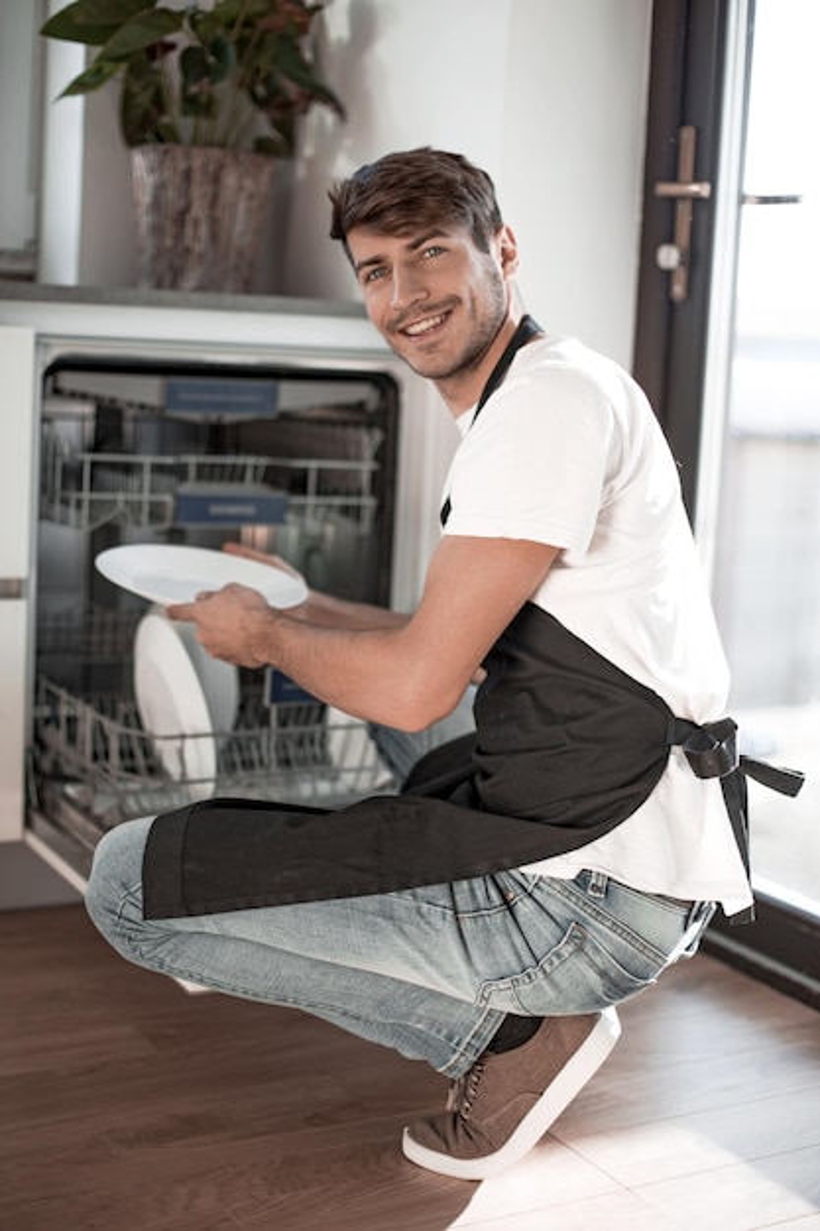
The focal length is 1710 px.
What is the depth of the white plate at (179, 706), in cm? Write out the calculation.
Edge pixels: (147, 614), (197, 799)
Actual span ≈ 27.4 cm
Span in pixels = √((197 − 147)² + (799 − 614)²) = 192 px
Distance = focal length × actual span ÷ span in pixels = 1710 × 27.4 ÷ 192 = 244.0 cm
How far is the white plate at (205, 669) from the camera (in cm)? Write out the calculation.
Edge pixels: (155, 606), (226, 734)
Actual span ≈ 22.7 cm
Span in pixels = √((226 − 155)² + (734 − 606)²) = 146 px
Distance = focal length × actual span ÷ span in pixels = 1710 × 22.7 ÷ 146 = 265.9 cm
